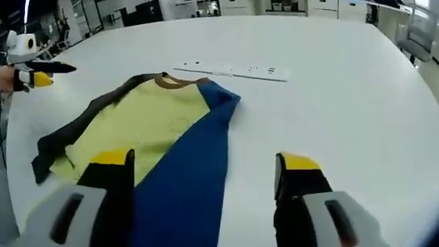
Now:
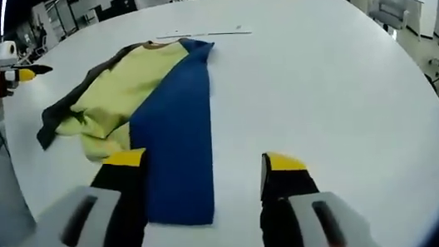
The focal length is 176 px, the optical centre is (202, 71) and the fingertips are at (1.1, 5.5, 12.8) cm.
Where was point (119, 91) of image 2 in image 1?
[122, 141]
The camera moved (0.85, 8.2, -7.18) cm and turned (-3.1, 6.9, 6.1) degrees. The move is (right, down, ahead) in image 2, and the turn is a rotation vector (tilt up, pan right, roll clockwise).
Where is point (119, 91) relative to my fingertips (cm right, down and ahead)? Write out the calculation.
Same point in image 1: (122, 141)
Lens distortion: too large to triangulate
Depth by eye ≈ 31.2 cm
Right of the camera ≈ -16.1 cm
Down from the camera ≈ 3.9 cm
Offset = (right, down, depth) - fingertips = (-16.1, 3.9, 31.2) - (1.1, 5.5, 12.8) = (-17.2, -1.6, 18.4) cm
Between the fingers? no
